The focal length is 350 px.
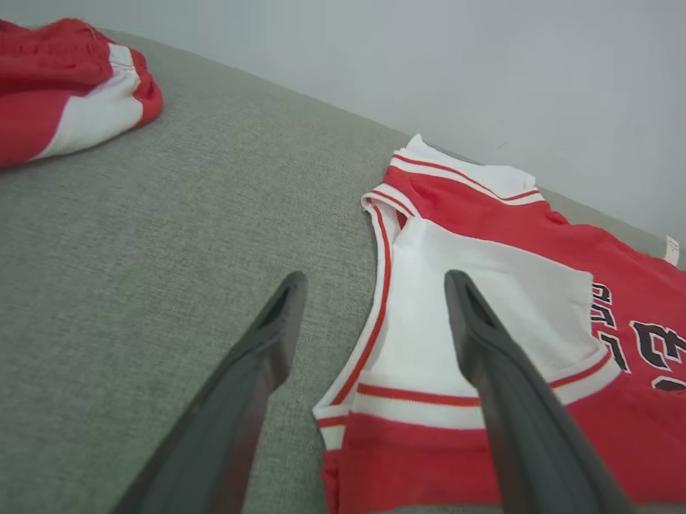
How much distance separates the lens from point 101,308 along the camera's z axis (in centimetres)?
14.1

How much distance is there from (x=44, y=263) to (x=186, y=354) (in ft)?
0.230

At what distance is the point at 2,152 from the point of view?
0.159 meters

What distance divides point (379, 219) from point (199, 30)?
18.29 inches

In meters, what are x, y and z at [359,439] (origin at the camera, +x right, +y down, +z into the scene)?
(0.005, 0.065, 0.124)

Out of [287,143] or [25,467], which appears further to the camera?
[287,143]

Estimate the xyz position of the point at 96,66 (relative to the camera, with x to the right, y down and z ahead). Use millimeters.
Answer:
(-150, -117, 213)

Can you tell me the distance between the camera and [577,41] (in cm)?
46.1

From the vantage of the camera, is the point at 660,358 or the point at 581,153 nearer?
the point at 660,358

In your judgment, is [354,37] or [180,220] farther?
[354,37]

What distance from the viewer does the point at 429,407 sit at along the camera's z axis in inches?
5.06

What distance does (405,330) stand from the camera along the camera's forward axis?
157 mm

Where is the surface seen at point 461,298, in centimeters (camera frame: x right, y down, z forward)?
(3.0, 1.1, 8.9)

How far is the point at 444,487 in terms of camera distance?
0.121m

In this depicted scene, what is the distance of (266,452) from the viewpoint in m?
0.127

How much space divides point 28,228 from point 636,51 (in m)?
0.710

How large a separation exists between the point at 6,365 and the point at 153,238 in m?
0.069

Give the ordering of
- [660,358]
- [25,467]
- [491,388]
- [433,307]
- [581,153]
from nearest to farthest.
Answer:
1. [491,388]
2. [25,467]
3. [433,307]
4. [660,358]
5. [581,153]

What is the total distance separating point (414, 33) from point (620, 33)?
11.83 inches

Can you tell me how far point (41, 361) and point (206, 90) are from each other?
9.53 inches

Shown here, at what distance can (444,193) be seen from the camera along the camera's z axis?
0.826ft

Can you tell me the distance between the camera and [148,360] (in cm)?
13.5

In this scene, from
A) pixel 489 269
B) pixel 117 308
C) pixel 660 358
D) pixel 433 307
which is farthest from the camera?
pixel 660 358
